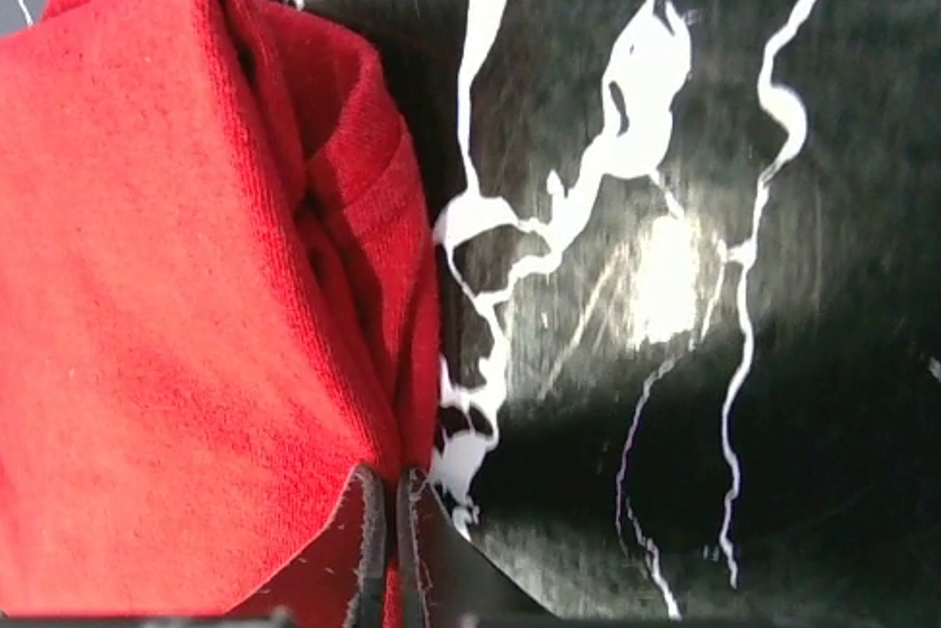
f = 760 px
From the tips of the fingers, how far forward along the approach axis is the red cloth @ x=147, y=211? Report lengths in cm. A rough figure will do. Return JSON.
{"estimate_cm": 4}

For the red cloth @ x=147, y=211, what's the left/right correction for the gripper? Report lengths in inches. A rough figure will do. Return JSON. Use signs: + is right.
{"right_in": -2}

